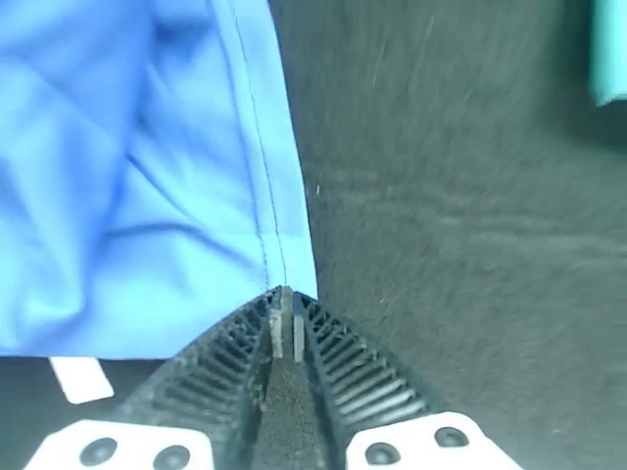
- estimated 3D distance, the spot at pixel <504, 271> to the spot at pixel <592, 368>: 5.3 cm
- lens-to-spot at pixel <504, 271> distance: 17.0 cm
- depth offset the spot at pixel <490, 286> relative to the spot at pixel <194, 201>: 2.7 cm
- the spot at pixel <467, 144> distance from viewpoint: 16.4 cm
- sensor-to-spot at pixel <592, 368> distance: 17.4 cm
